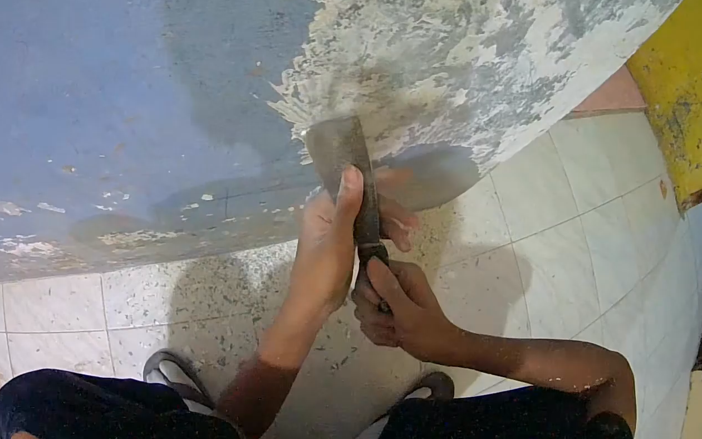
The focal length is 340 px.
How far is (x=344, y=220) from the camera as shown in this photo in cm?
26.0

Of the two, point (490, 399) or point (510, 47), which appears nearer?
point (510, 47)

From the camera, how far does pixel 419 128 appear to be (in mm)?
313

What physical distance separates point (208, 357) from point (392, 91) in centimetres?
56.8

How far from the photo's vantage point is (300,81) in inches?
7.84

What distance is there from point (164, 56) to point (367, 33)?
0.362 ft

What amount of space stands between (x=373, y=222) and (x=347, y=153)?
0.197 ft

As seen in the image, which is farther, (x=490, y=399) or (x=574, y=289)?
(x=574, y=289)

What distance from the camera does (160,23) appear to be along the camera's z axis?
11.8cm

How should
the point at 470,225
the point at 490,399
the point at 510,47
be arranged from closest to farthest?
the point at 510,47
the point at 490,399
the point at 470,225

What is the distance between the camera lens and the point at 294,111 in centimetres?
23.2

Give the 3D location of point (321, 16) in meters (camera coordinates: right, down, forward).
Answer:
(-0.011, -0.100, 0.149)

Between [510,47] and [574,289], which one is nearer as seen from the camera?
[510,47]

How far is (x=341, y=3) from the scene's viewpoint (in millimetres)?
143

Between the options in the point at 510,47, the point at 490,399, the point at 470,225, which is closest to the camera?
the point at 510,47

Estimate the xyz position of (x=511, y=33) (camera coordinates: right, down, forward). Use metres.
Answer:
(0.118, -0.122, 0.194)

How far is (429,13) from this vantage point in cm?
16.3

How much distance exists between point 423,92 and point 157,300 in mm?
597

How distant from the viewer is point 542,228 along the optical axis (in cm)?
82.0

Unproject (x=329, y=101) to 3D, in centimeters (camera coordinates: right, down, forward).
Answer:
(-1.3, -8.2, 23.1)

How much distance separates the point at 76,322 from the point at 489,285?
2.963 feet

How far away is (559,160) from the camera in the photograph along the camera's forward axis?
0.906 metres

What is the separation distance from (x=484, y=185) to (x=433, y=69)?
63.6cm
